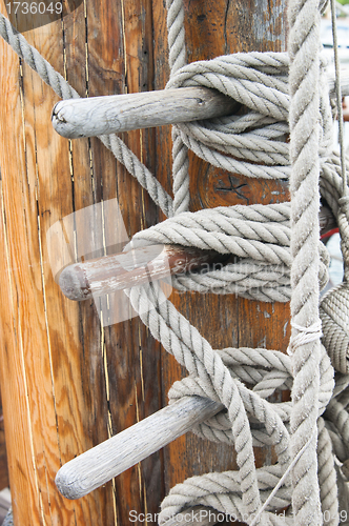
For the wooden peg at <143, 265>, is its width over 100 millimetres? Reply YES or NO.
NO
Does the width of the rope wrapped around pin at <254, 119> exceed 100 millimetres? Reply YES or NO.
YES
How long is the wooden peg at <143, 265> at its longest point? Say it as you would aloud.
three hundred seventy-two millimetres
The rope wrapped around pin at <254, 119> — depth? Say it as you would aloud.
nine hundred ninety-three millimetres
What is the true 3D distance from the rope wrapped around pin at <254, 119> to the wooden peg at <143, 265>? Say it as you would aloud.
two hundred fifty-nine millimetres
